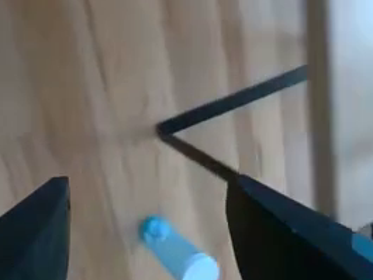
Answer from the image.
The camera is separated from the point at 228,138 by 14 inches.
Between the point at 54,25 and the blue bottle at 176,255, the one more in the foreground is the point at 54,25.
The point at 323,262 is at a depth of 3 inches.
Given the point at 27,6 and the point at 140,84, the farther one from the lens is the point at 140,84.
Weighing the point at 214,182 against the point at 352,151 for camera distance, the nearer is the point at 352,151.
